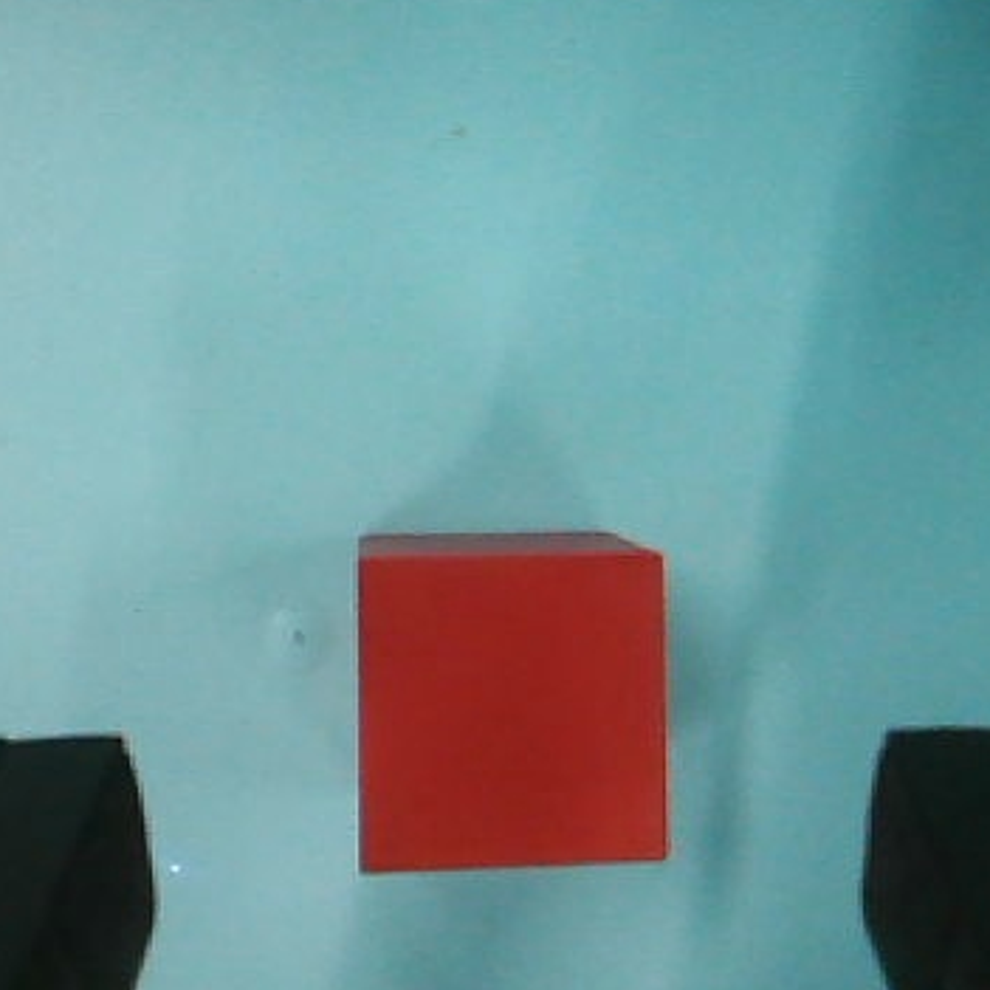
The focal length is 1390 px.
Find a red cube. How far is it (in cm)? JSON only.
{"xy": [511, 652], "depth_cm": 15.7}
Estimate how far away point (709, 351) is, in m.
0.194
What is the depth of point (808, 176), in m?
0.195
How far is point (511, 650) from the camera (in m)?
0.157
